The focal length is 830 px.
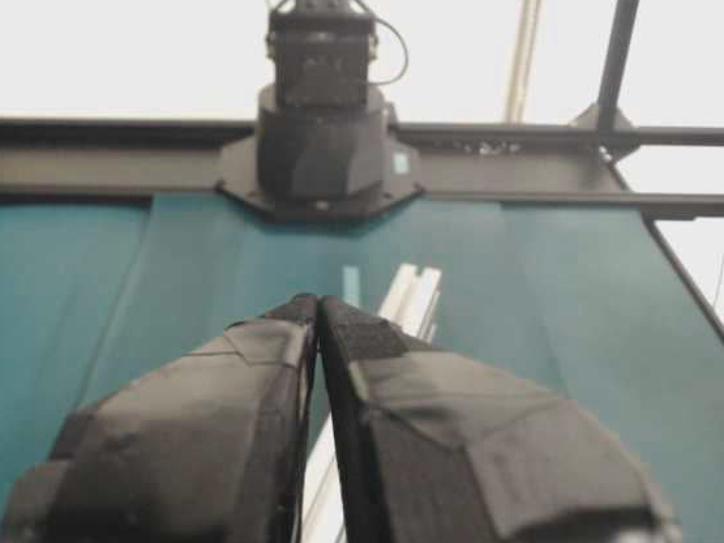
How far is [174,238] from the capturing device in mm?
727

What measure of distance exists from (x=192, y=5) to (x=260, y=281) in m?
0.489

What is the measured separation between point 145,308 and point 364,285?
0.173 meters

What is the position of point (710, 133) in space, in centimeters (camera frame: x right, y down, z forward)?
(39.5, -15.6, 95.1)

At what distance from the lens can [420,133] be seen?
0.934 meters

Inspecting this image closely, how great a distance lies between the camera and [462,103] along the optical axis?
1079 millimetres

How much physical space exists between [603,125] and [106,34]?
2.005 ft

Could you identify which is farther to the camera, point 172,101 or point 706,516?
point 172,101

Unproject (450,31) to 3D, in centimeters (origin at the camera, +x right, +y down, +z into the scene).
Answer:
(11.0, -29.7, 103.1)

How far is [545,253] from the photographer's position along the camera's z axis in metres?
0.759

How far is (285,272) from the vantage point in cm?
68.1

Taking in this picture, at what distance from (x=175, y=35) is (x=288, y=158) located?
38.3 centimetres

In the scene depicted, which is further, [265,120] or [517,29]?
[517,29]

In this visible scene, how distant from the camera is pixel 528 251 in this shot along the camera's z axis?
2.505ft

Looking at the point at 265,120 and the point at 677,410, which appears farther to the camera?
the point at 265,120

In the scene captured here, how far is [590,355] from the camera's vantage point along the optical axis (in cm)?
62.4

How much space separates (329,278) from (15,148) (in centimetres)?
43.0

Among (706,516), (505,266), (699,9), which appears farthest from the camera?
(699,9)

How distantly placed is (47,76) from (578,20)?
2.206 feet

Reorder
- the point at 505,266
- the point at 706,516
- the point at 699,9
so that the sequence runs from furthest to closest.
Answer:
the point at 699,9, the point at 505,266, the point at 706,516

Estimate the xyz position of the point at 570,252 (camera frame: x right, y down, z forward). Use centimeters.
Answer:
(19.0, -1.7, 76.3)

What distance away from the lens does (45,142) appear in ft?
2.948

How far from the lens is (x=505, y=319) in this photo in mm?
636
